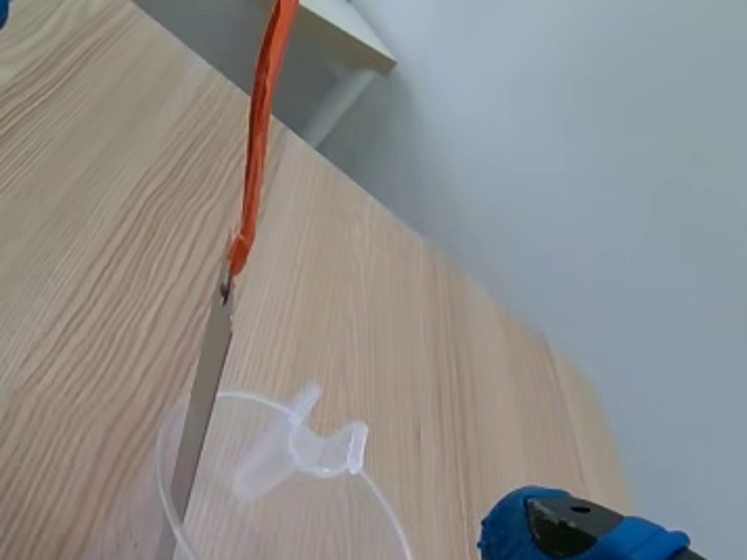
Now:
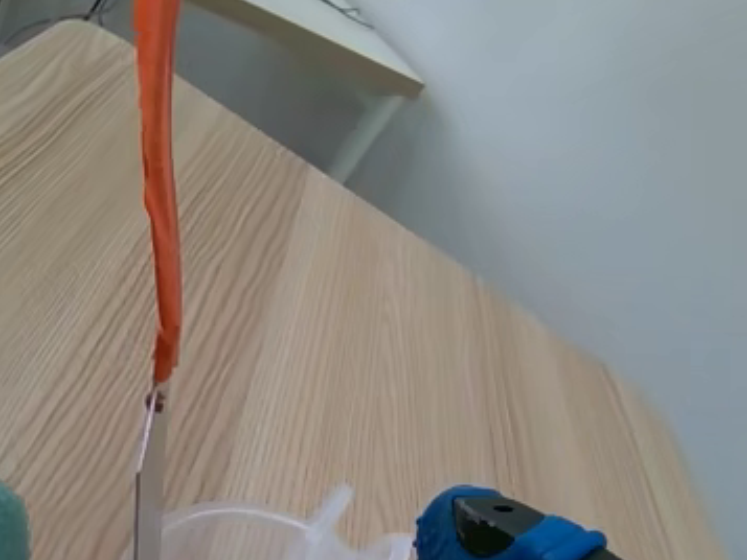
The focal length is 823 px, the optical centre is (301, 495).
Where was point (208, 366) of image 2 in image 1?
[197, 300]
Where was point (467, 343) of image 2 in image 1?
[423, 305]
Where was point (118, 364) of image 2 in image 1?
[121, 290]
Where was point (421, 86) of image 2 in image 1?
[394, 63]
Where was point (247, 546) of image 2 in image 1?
[248, 426]
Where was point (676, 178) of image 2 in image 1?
[624, 172]
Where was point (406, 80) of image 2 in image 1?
[380, 56]
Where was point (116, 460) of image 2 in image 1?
[120, 370]
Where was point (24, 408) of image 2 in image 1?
[43, 318]
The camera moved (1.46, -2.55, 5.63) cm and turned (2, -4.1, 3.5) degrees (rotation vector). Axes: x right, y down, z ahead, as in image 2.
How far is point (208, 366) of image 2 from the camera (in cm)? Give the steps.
Same point in image 1: (197, 300)
Lens distortion: small
Corrected for the turn = (197, 300) rotated by (-2, 4.1, -3.5) degrees = (246, 336)
Parallax in x = 246 − 208 = 38 px
Pixels from centre = 246 − 301 = -55 px
Depth = (focal length × move right − pixels from centre × move ahead) / parallax = (823 × 1.46 − (-55) × 5.63) / 38 = (1201.58 − (-309.65)) / 38 = 1511.23 / 38 = 39.8 cm
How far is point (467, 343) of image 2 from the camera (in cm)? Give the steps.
Same point in image 1: (423, 305)
Lens distortion: small
Corrected for the turn = (423, 305) rotated by (-2, 4.1, -3.5) degrees = (472, 324)
Parallax in y = 324 − 343 = -19 px
Pixels from centre = 324 − 495 = -171 px
Depth = (focal length × move down − pixels from centre × move ahead) / parallax = (823 × (-2.55) − (-171) × 5.63) / (-19) = (-2098.65 − (-962.73)) / (-19) = -1135.92 / (-19) = 59.8 cm
